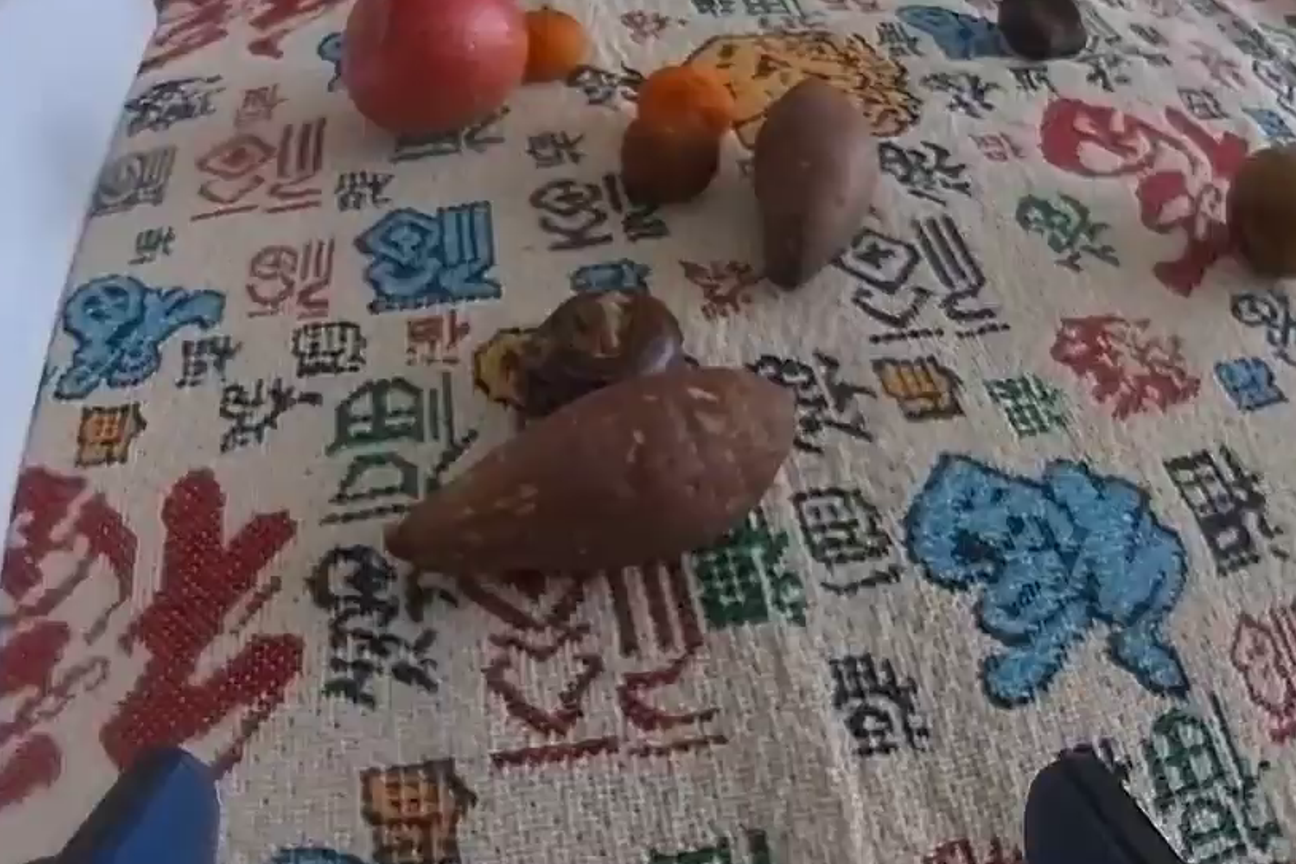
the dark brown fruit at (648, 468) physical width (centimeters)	4
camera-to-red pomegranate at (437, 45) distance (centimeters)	29
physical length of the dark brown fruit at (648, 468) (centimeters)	9
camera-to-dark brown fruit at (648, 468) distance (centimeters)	20
